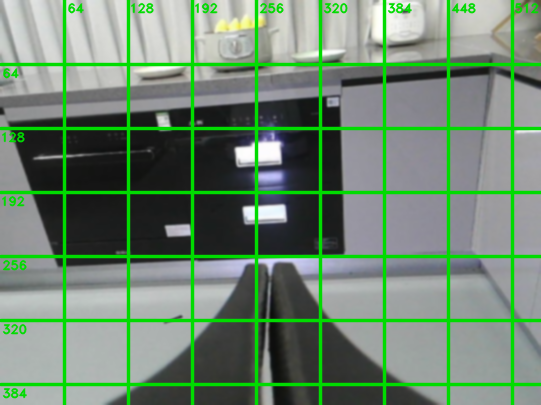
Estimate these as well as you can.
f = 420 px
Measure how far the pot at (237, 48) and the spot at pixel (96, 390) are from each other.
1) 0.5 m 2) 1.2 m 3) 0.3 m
2
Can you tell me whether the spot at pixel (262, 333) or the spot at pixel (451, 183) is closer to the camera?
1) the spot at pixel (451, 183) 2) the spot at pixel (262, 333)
2
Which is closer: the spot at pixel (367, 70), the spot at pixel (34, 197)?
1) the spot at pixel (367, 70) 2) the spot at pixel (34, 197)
1
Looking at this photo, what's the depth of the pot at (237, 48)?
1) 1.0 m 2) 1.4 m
2
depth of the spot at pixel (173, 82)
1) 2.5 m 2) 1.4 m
2
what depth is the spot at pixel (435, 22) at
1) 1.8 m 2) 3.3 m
1
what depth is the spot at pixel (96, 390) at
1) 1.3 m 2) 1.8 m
1
